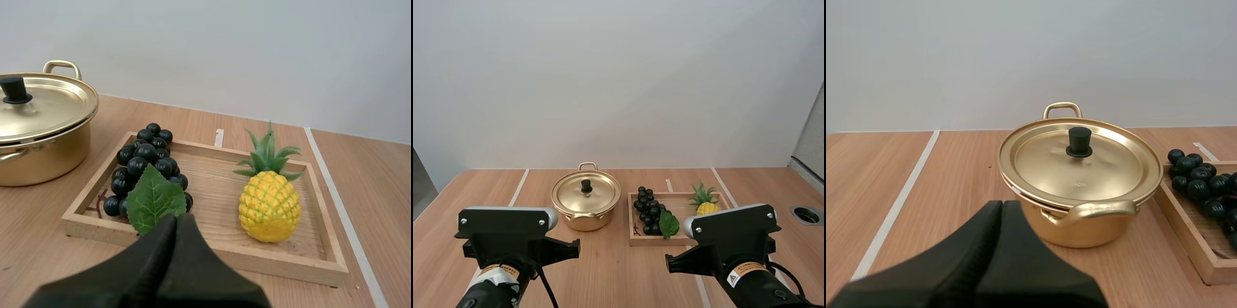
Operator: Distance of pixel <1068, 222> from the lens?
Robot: Looks like 22.4 cm.
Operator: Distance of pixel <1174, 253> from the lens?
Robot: Looks like 27.0 cm.
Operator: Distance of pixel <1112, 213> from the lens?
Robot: Looks like 20.8 cm.
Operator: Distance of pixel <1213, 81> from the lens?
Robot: Looks like 45.9 cm.
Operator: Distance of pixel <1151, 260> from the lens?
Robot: Looks like 26.4 cm.
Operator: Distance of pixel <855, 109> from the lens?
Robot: Looks like 47.1 cm.
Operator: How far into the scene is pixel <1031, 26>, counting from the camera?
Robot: The depth is 40.4 cm.
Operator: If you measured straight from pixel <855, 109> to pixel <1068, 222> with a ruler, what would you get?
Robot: 44.0 cm or so.
